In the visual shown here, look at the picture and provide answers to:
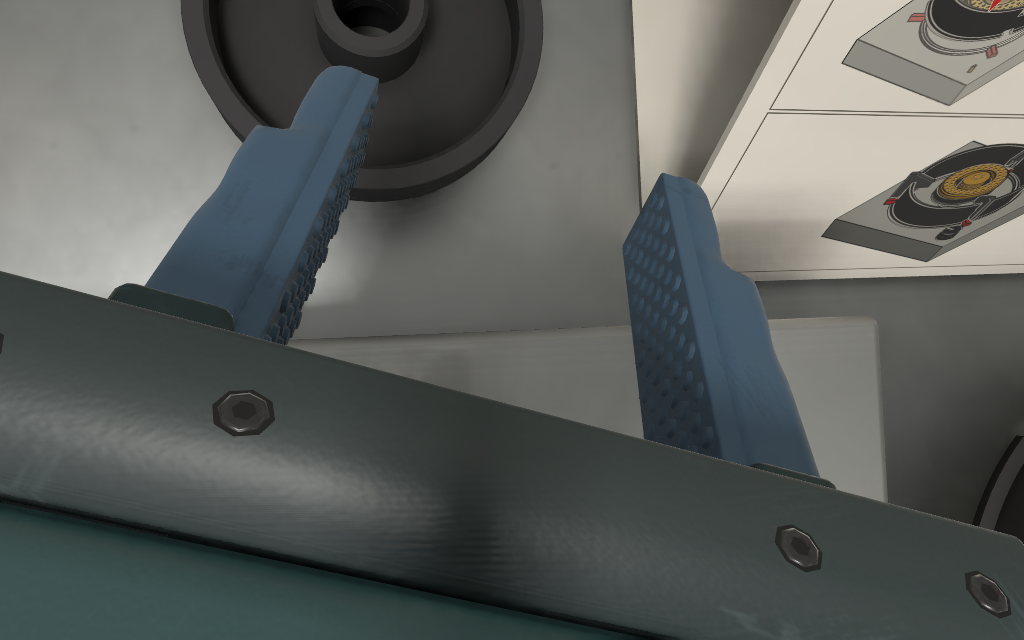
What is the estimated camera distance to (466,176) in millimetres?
297

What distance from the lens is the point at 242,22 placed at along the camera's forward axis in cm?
24.7

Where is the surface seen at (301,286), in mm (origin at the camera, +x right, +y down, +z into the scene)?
(-29, -5, 101)

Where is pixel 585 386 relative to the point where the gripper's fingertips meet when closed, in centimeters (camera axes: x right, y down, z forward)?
(2.3, 5.1, 7.7)

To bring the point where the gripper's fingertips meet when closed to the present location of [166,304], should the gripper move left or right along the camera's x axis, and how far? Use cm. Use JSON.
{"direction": "left", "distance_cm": 3.6}

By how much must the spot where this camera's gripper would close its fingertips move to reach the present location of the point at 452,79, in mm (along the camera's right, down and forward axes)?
(-21, -54, 111)

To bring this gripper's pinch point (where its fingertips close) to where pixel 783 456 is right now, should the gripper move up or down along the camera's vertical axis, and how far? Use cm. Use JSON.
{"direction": "down", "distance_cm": 4.9}

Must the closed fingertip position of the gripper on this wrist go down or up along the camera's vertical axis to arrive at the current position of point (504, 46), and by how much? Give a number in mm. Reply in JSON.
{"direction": "up", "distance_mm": 68}

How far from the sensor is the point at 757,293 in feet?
0.408

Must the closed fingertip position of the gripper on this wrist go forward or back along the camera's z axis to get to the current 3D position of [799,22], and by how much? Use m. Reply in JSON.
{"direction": "forward", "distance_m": 0.052}

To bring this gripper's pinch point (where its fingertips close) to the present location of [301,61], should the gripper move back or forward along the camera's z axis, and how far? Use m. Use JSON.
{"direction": "forward", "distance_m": 0.101}

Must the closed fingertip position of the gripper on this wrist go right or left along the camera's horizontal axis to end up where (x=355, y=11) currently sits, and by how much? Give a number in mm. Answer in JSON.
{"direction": "left", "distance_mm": 58}

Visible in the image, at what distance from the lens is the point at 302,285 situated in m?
0.101

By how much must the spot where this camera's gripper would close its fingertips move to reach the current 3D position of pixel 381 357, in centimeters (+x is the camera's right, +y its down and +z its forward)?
(-3.8, 4.2, 6.5)

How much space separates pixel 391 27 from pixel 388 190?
83 millimetres

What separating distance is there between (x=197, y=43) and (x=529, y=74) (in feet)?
0.347

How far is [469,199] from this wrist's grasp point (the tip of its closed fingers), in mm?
150

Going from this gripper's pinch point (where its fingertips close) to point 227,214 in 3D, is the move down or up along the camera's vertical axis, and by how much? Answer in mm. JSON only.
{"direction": "down", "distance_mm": 17}

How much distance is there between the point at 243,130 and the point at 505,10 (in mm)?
103

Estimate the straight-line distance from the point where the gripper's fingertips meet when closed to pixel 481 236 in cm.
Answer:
14.9
